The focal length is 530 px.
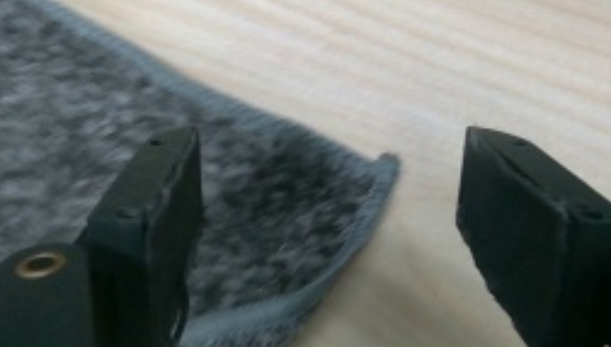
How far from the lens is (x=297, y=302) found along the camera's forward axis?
13.3 centimetres

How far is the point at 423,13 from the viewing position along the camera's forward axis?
0.505 ft

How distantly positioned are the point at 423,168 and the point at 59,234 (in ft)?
0.310

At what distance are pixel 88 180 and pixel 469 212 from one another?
9.8 cm

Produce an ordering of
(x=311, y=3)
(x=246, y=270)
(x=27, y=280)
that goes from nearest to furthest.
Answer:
1. (x=27, y=280)
2. (x=246, y=270)
3. (x=311, y=3)

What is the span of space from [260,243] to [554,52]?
0.318 feet

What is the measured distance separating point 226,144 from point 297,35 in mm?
40

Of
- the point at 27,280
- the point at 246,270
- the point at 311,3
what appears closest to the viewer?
the point at 27,280

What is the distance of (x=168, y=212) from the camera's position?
2.99 inches

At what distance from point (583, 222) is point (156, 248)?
2.17 inches

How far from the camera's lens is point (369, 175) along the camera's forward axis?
0.464ft

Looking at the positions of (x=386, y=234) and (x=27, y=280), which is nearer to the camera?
(x=27, y=280)

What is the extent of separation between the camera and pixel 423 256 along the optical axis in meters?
0.135

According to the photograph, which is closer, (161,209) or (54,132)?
(161,209)

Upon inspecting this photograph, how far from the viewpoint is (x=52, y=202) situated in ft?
0.460

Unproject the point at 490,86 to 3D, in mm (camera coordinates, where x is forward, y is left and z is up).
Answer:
(146, -51, 24)

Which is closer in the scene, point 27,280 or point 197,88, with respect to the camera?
point 27,280

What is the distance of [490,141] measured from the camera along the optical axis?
0.091 metres

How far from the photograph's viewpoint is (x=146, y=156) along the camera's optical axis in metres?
0.086

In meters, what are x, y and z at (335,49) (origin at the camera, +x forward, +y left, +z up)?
(0.153, -0.009, 0.036)

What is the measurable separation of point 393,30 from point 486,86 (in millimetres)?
31

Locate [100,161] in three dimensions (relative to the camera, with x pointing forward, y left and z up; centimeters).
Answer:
(14.5, 5.7, 0.3)

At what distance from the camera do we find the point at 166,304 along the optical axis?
0.250 ft
